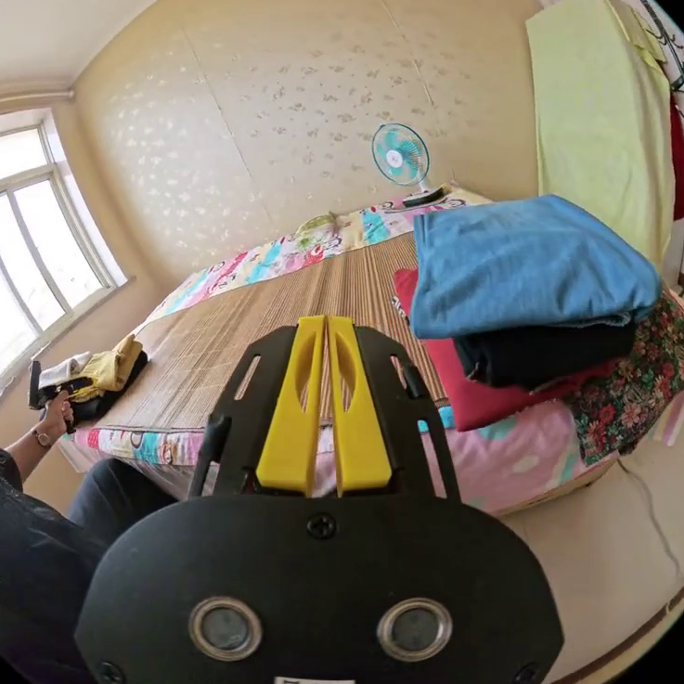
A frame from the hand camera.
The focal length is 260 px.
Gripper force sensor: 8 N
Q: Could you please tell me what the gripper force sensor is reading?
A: The gripper force sensor is reading 8 N.
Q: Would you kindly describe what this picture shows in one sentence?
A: A black gripper with yellow fingers is held in front of a bed with a woven mat, piles of folded fabric and a teal fan, while a person's arm and leg are visible on the left near a window.
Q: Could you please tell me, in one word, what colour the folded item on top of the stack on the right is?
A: Blue
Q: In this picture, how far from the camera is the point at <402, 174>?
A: About 126cm
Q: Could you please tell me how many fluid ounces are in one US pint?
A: There are 16 US fluid ounces in one US pint.
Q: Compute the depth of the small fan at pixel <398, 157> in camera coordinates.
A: About 116cm
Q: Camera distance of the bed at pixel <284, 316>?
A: About 77cm
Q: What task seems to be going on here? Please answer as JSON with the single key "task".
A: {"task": "folding and stacking clothes"}
